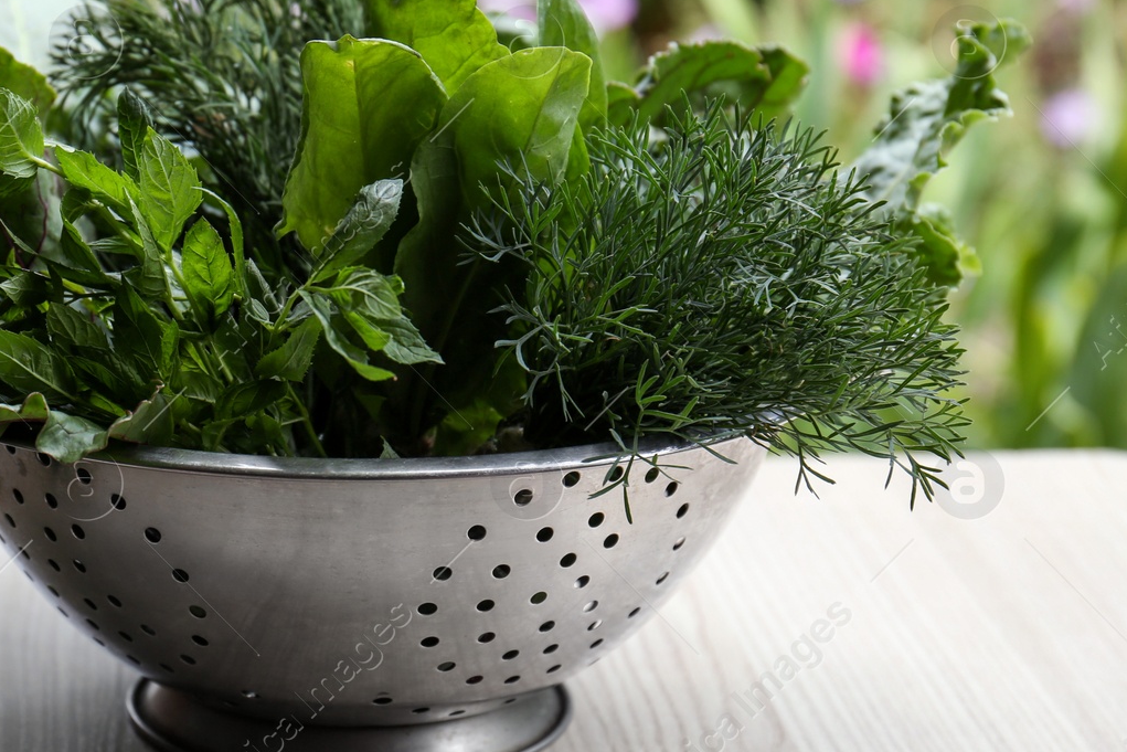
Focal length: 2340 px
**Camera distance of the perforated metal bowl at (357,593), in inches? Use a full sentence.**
Relative to the camera, the perforated metal bowl at (357,593) sits at a depth of 25.5 in.

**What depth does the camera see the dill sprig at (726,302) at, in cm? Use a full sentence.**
The depth of the dill sprig at (726,302) is 64.4 cm.

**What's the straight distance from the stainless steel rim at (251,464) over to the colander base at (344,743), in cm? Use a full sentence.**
The stainless steel rim at (251,464) and the colander base at (344,743) sit about 12.8 cm from each other.

